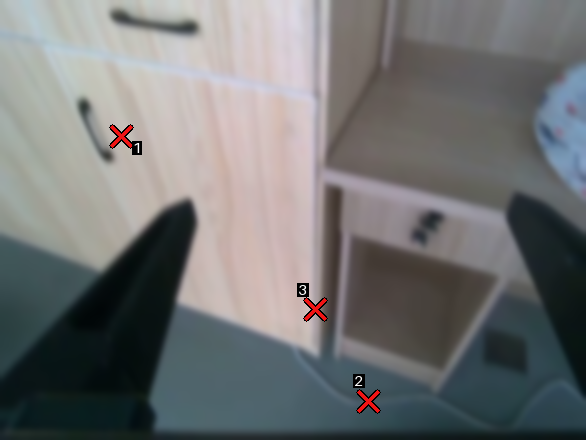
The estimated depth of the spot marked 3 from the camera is 87.3cm.
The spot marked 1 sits 69.3cm from the camera.
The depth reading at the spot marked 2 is 99.6cm.
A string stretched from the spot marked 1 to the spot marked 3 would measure 50.9cm.
